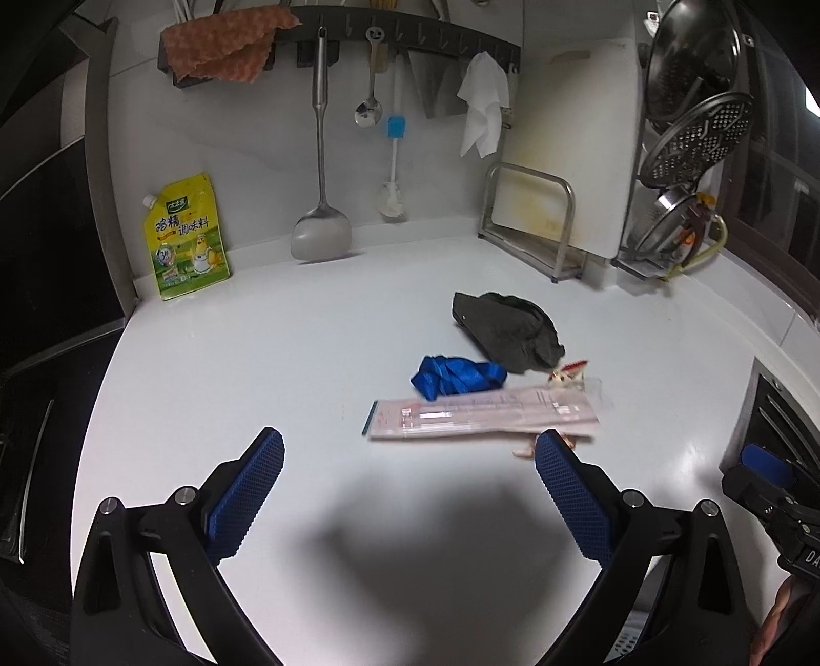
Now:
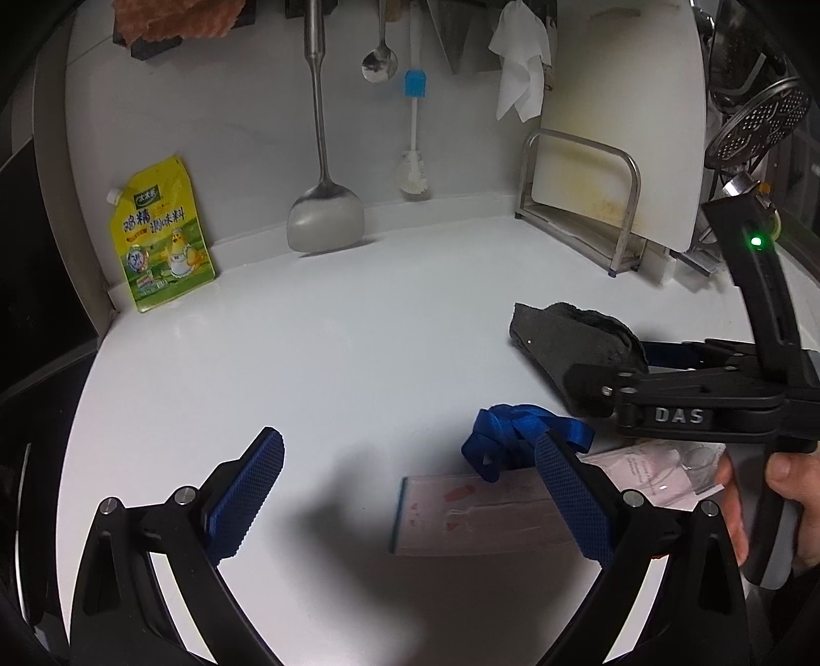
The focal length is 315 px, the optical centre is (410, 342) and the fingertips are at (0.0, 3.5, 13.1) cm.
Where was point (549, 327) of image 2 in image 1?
[478, 306]
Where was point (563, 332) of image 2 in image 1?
[487, 308]
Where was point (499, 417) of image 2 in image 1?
[437, 362]
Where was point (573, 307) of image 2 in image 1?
[498, 295]
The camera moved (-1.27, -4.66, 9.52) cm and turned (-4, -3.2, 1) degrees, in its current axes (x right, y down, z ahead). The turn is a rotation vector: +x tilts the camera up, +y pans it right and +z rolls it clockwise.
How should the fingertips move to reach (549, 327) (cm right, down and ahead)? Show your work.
Same point in image 1: (478, 306)
Lens distortion: too large to triangulate
Depth ≈ 20.1 cm
Right of the camera ≈ 9.6 cm
Down from the camera ≈ -1.0 cm
Offset = (right, down, depth) − fingertips = (9.6, -1.0, 20.1) − (0.0, 3.5, 13.1) = (9.6, -4.5, 7.0) cm
Is that point where the fingertips would close? no
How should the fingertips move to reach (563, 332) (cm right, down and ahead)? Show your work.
Same point in image 1: (487, 308)
Lens distortion: too large to triangulate
Depth ≈ 19.5 cm
Right of the camera ≈ 10.4 cm
Down from the camera ≈ -0.7 cm
Offset = (right, down, depth) − fingertips = (10.4, -0.7, 19.5) − (0.0, 3.5, 13.1) = (10.4, -4.2, 6.4) cm
Is that point where the fingertips would close? no
